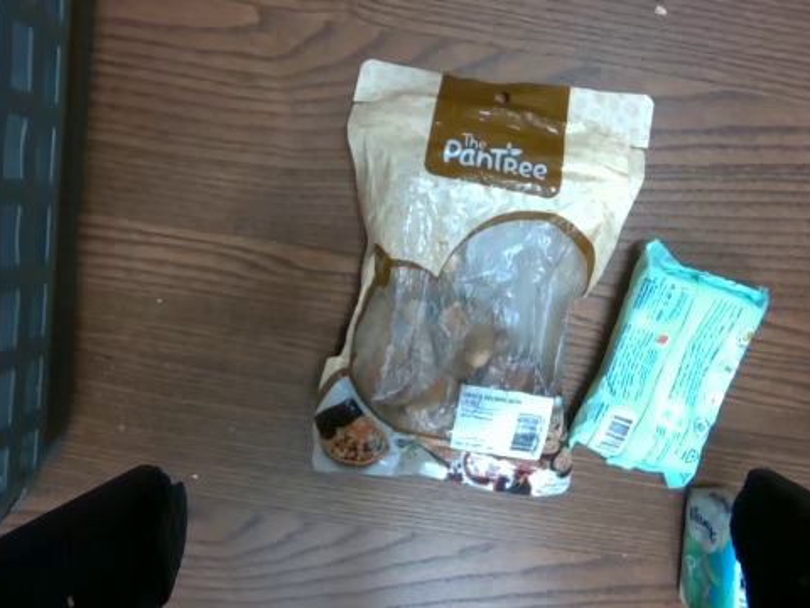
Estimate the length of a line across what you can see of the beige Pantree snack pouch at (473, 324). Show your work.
Physical size ≈ 21.7 cm
Endpoints: (454, 480), (504, 85)
Size in pixels = sqrt((504 - 454)^2 + (480 - 85)^2) = 398 px
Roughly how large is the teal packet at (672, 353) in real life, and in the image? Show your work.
Physical size ≈ 11.7 cm
Endpoints: (623, 467), (707, 273)
Size in pixels = sqrt((707 - 623)^2 + (467 - 273)^2) = 211 px
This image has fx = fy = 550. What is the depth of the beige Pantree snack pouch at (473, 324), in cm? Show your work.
Distance = focal length * physical size / size in pixels = 550 * 21.7 / 398 = 30.0 cm
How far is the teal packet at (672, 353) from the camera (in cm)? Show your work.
Distance = focal length * physical size / size in pixels = 550 * 11.7 / 211 = 30.5 cm
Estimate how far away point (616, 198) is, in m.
0.289
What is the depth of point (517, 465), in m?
0.301
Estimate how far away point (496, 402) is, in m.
0.286
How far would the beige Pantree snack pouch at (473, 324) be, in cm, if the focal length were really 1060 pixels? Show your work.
Distance = focal length * physical size / size in pixels = 1060 * 21.7 / 398 = 57.8 cm
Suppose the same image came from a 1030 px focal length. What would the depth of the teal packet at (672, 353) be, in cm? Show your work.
Distance = focal length * physical size / size in pixels = 1030 * 11.7 / 211 = 57.1 cm
